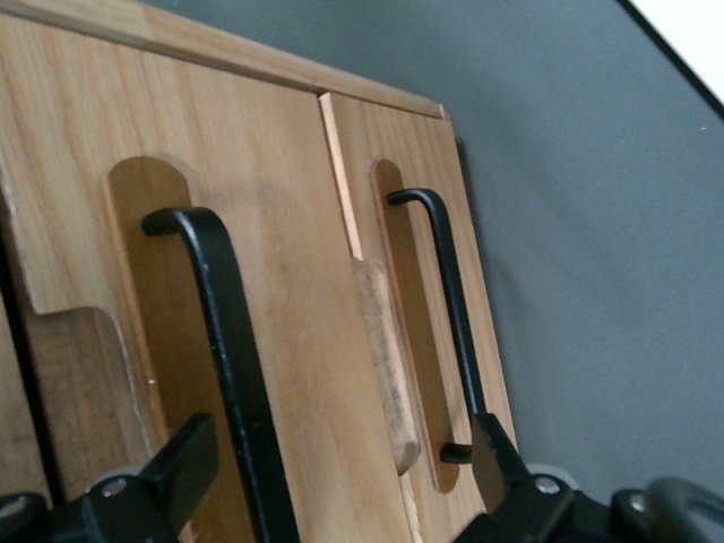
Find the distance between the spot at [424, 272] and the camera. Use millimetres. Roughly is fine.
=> 278 millimeters.
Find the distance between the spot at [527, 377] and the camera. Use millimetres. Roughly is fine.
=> 366 millimeters.
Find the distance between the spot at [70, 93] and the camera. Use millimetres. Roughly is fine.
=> 134 millimeters.
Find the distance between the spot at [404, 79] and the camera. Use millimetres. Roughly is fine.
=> 385 millimeters.
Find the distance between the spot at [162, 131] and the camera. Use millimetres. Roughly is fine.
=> 158 millimeters.
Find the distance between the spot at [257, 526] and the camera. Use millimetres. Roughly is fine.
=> 132 millimeters.
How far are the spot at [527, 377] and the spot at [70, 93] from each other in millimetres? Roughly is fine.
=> 355 millimeters.
